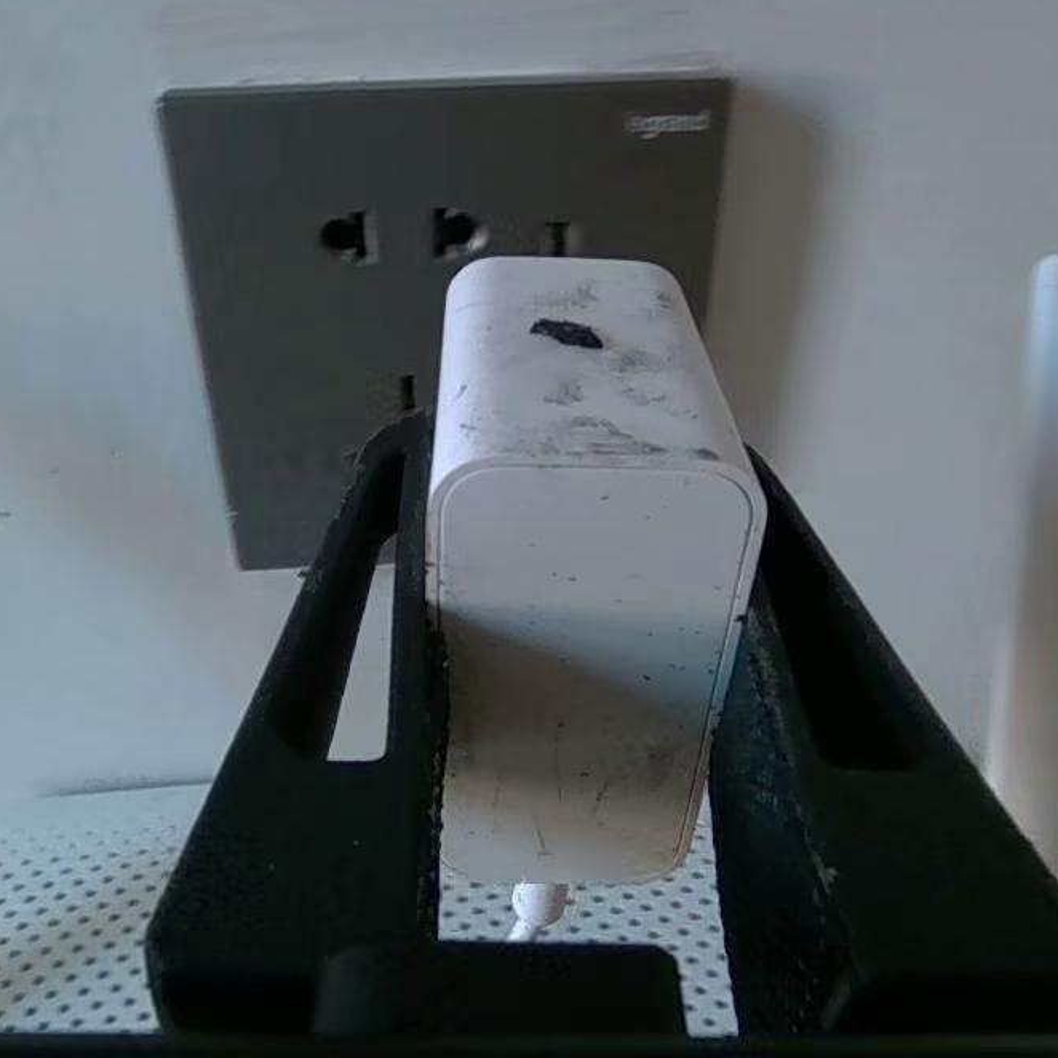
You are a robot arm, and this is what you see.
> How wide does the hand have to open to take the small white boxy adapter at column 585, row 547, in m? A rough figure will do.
0.03
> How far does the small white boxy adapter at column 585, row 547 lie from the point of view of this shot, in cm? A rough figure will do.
10
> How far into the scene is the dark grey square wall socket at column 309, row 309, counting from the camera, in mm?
189
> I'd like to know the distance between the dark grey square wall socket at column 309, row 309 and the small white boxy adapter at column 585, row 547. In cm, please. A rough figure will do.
11
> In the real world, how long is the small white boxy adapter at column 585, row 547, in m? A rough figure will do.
0.07
